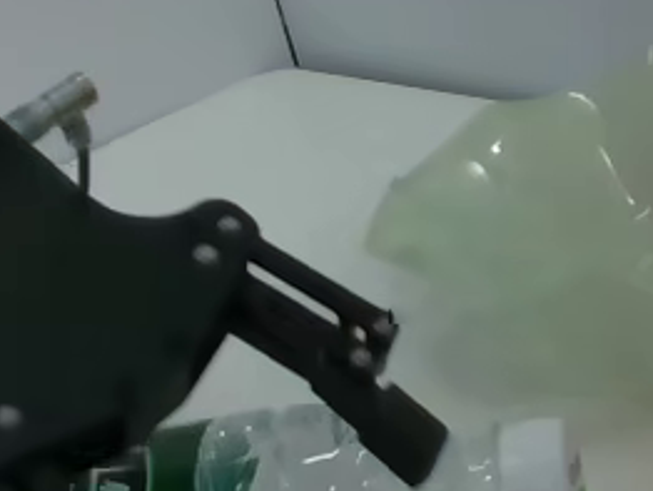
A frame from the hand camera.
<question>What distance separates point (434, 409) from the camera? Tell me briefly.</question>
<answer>Point (434, 409) lies at roughly 0.513 m from the camera.</answer>
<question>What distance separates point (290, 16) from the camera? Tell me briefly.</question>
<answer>Point (290, 16) lies at roughly 0.951 m from the camera.</answer>
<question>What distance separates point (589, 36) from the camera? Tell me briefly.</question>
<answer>Point (589, 36) lies at roughly 0.706 m from the camera.</answer>
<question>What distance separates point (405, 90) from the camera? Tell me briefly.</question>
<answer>Point (405, 90) lies at roughly 0.853 m from the camera.</answer>
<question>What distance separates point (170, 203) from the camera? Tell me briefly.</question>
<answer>Point (170, 203) lies at roughly 0.791 m from the camera.</answer>
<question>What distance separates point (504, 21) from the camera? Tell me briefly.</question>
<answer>Point (504, 21) lies at roughly 0.758 m from the camera.</answer>
